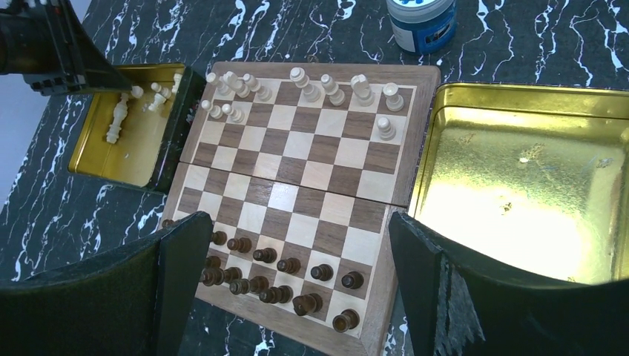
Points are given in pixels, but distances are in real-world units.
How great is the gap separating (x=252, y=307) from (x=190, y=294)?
0.699 feet

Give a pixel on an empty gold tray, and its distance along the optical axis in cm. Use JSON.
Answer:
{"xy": [519, 186], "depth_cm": 27.8}

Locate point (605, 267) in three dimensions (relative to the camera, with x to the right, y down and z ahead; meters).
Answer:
(0.223, 0.066, 0.244)

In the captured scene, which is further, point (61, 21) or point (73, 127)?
point (73, 127)

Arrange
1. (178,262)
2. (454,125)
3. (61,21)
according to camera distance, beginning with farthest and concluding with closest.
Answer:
(61,21), (454,125), (178,262)

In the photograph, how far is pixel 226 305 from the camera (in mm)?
333

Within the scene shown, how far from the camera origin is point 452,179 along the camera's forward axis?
0.301 m

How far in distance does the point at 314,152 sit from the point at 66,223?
436 millimetres

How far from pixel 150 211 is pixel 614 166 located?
1.661 ft

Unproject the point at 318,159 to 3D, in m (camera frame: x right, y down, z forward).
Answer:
(0.004, -0.023, 0.334)

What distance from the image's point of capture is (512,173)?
28.3 cm

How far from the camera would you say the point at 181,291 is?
0.381ft

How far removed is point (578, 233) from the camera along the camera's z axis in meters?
0.255

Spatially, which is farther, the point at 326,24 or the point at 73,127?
the point at 73,127

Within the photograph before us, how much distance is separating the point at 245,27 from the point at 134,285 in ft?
1.480

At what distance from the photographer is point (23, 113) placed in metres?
0.601

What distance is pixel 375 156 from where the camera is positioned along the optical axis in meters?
0.311

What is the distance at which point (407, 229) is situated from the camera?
12.2cm
